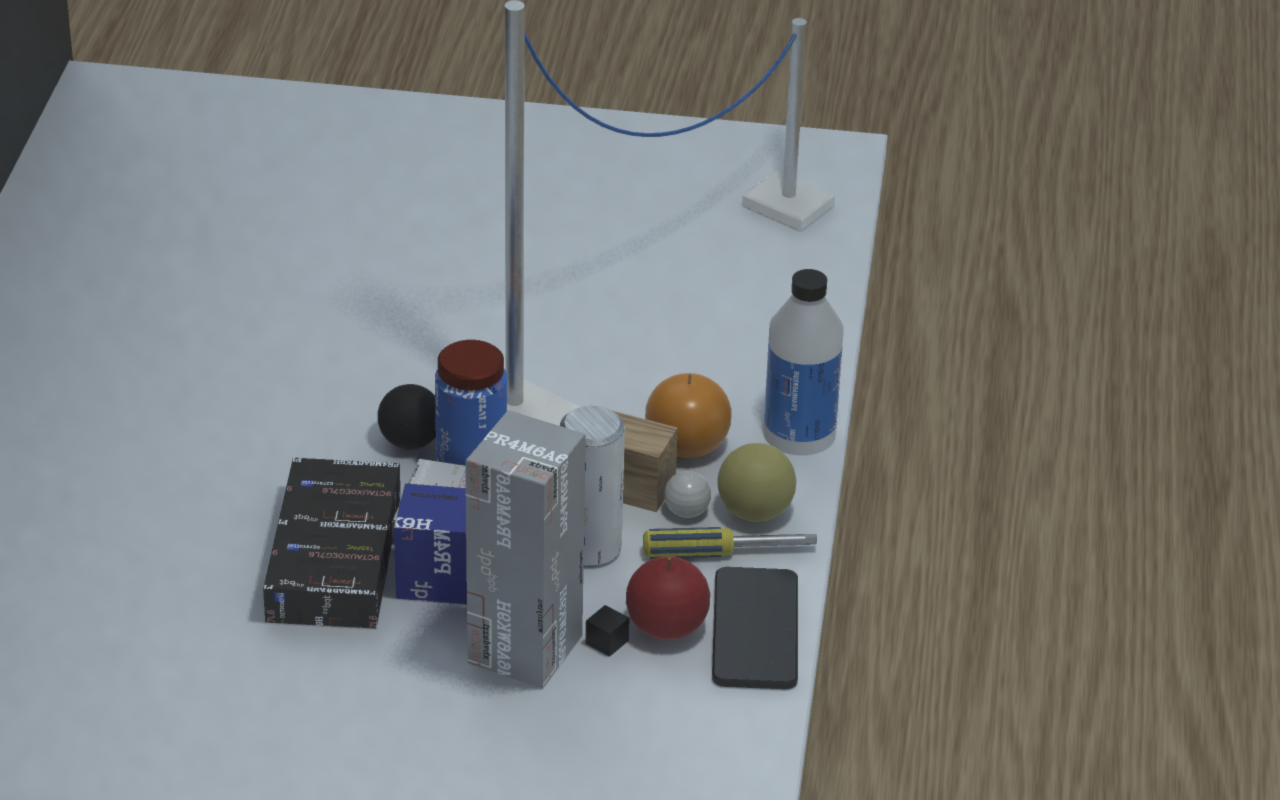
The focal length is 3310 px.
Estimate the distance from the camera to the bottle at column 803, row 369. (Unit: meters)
approximately 2.83 metres
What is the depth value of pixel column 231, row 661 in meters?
approximately 2.65 metres
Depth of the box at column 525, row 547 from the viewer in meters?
approximately 2.56 metres
